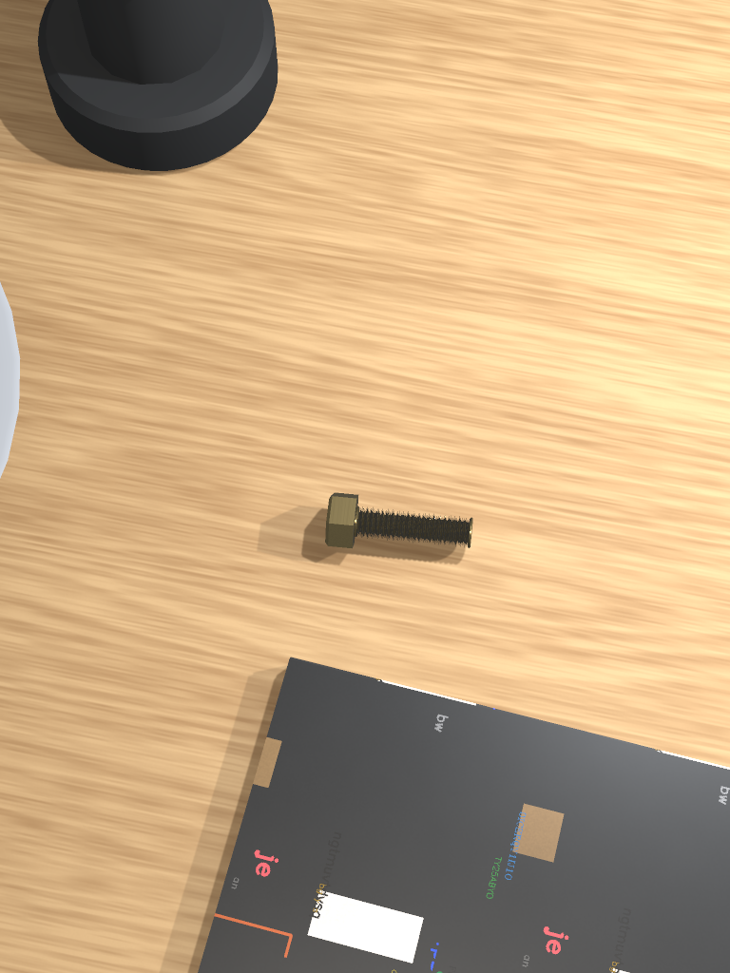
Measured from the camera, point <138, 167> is 696mm away.
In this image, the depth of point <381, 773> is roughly 592mm.
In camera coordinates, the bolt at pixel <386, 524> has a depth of 625mm.
